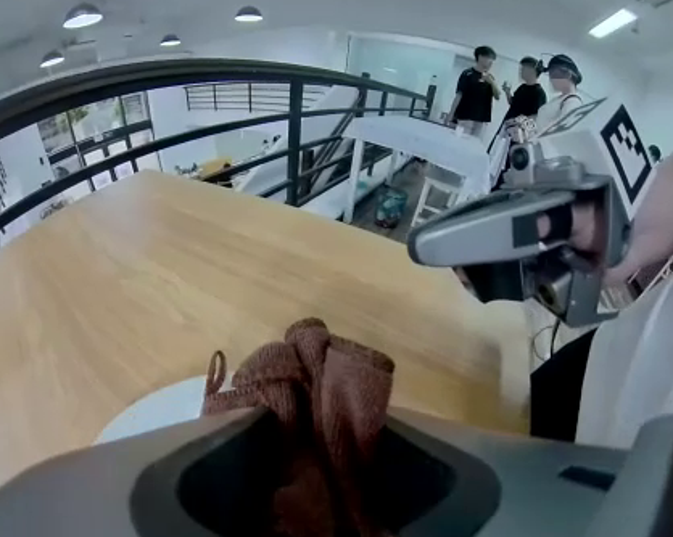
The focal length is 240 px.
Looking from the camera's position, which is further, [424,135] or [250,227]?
[424,135]

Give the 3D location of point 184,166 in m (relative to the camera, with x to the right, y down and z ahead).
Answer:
(-3.810, -2.688, 5.294)

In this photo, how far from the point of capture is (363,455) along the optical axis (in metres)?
0.079

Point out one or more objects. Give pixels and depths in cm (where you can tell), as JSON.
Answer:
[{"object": "cloth", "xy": [314, 420]}, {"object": "plate", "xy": [152, 409], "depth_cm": 11.8}, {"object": "black metal railing", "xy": [115, 114], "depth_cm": 415.8}]

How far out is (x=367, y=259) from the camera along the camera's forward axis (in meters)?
0.300

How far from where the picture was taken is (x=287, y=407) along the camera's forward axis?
0.276ft

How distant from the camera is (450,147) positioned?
1.287 metres

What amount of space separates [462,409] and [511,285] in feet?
0.337

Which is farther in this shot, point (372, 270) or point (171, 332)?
point (372, 270)

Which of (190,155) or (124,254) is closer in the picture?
(124,254)

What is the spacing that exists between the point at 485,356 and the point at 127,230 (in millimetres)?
474

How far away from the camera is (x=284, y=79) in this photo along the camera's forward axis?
2.861 feet

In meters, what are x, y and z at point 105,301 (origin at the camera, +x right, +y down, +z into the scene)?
(-0.238, 0.031, 0.187)

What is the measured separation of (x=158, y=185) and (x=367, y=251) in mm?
437

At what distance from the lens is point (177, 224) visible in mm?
307

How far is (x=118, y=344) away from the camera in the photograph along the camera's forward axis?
158 mm

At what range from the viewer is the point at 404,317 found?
0.235m

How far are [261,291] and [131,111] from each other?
7.892m
